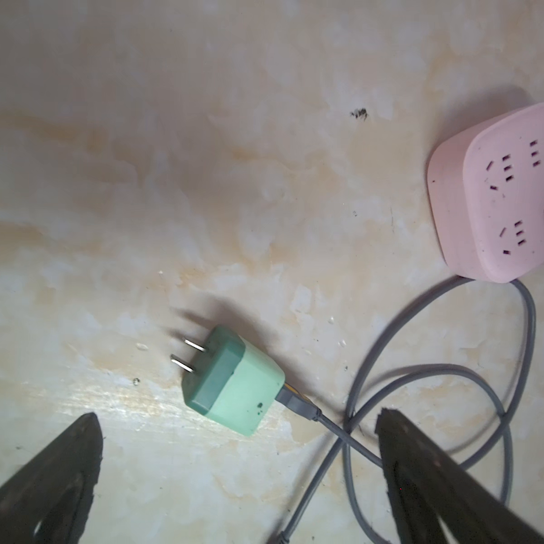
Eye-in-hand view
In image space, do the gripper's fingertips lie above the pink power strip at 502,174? No.
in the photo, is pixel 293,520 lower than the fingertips Yes.
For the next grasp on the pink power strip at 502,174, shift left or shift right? Right, as far as I can tell.
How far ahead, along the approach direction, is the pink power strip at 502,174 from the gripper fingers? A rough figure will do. Estimated 5 in.
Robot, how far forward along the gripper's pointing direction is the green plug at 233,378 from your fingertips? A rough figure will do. Looks like 2 in.
